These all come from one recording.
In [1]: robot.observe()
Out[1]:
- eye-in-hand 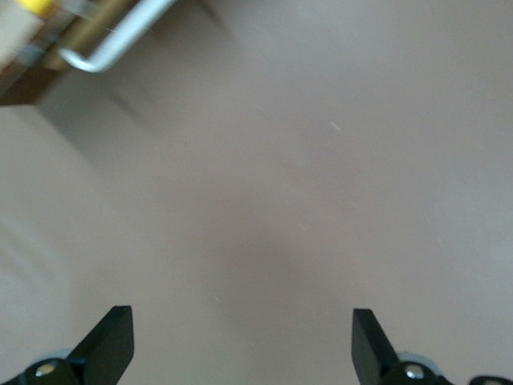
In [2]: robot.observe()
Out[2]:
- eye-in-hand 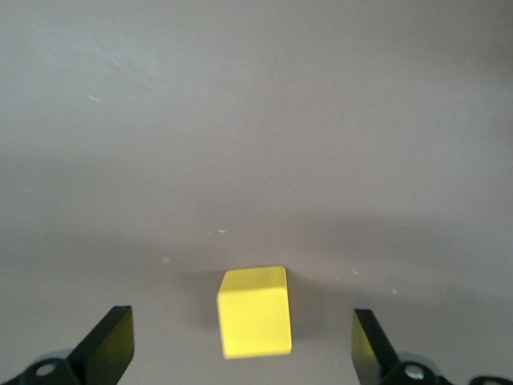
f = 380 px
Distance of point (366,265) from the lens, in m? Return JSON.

{"value_m": 0.304}

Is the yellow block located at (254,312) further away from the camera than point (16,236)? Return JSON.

{"value": false}

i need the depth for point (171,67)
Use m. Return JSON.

{"value_m": 0.294}

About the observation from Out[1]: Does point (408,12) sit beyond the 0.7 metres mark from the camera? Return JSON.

{"value": false}

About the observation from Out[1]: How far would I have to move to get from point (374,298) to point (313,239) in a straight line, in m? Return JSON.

{"value_m": 0.129}

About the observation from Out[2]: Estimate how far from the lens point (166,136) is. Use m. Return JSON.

{"value_m": 0.302}

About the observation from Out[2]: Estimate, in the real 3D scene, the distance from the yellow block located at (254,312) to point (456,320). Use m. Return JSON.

{"value_m": 0.172}

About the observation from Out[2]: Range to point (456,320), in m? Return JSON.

{"value_m": 0.304}

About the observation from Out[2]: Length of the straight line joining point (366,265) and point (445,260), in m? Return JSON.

{"value_m": 0.064}

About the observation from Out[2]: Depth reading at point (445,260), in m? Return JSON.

{"value_m": 0.298}

